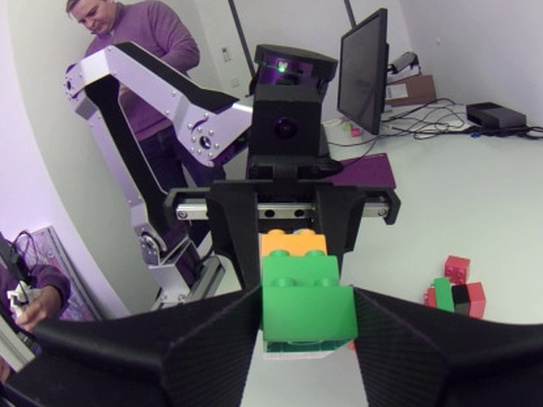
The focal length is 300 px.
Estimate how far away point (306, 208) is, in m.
0.198
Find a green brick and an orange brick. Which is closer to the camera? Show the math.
Green brick: at (309, 302), depth ~ 10.0 cm
Orange brick: at (292, 240), depth ~ 14.4 cm
Comparison: 10.0 < 14.4
Closer: green brick
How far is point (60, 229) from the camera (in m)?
1.034
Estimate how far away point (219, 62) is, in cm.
249.1
